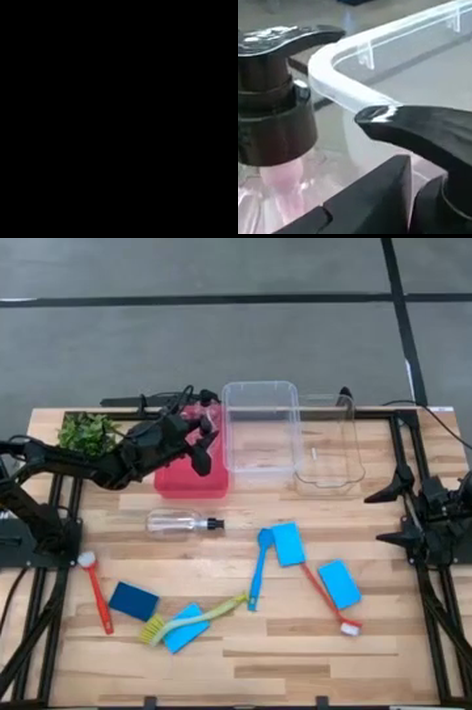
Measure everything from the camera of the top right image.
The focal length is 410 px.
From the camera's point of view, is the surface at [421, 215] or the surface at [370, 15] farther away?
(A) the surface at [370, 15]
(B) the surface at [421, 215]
(A) the surface at [370, 15]
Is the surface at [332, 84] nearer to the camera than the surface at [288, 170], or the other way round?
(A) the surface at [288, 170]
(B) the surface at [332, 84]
(A) the surface at [288, 170]
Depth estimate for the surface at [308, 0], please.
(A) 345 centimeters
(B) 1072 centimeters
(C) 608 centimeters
(A) 345 centimeters
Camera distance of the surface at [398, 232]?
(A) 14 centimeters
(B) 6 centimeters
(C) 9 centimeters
(C) 9 centimeters
